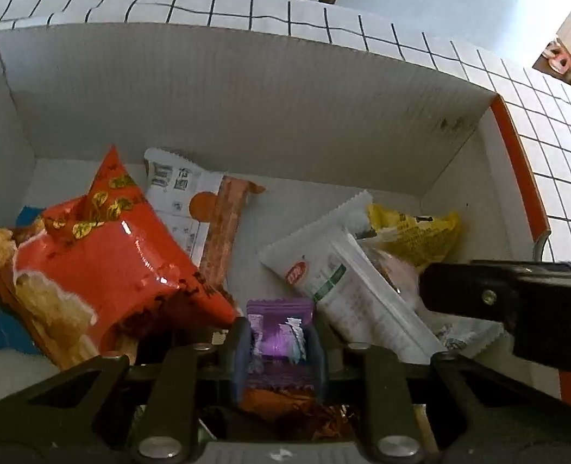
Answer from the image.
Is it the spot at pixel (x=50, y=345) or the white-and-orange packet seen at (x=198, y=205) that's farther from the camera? the white-and-orange packet seen at (x=198, y=205)
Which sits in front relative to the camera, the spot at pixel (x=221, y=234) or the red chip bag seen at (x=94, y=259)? the red chip bag seen at (x=94, y=259)
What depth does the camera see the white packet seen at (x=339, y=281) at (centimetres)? ~19.3 centimetres
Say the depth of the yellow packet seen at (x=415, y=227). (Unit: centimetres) ~20.8 centimetres
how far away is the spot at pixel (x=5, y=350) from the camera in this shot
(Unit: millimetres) ~170 millimetres
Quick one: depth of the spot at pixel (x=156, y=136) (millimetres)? ~219 millimetres
